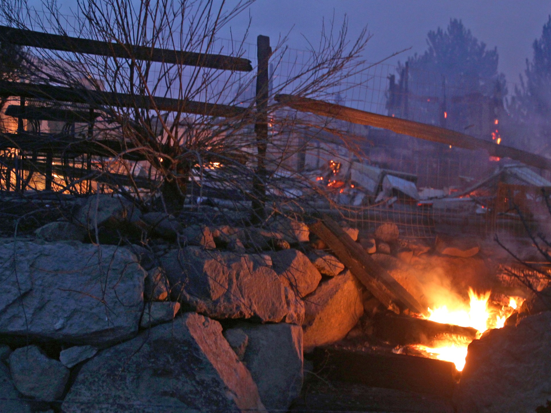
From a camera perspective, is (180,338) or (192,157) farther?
(192,157)

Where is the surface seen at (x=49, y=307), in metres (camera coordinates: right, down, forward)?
(-1.24, 0.56, 2.60)

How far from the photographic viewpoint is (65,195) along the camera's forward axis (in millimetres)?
3805

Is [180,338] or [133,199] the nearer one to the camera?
[180,338]

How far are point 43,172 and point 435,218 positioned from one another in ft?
13.5

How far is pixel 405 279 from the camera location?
14.6 feet

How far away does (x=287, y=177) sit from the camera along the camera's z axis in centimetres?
380

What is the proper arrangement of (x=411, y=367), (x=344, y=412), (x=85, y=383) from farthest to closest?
(x=411, y=367) → (x=344, y=412) → (x=85, y=383)

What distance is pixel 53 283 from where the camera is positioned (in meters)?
2.64

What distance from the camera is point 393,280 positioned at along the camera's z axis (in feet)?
13.7

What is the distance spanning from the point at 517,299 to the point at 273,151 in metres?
2.63

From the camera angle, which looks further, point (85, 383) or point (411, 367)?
point (411, 367)

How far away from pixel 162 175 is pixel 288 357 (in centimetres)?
161

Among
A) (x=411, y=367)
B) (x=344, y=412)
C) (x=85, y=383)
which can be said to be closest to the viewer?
(x=85, y=383)

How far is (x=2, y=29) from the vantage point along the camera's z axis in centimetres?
357

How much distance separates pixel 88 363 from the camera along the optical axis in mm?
2578

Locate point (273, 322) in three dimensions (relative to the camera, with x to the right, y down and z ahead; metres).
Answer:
(-0.02, 0.83, 3.37)

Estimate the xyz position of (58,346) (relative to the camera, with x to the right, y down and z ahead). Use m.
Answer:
(-1.22, 0.79, 2.66)

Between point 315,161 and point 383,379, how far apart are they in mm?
2686

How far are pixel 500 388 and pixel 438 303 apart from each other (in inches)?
58.3

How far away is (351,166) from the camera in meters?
4.12

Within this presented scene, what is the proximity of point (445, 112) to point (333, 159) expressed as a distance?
11.0 feet

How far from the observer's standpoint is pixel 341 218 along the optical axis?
15.7 feet
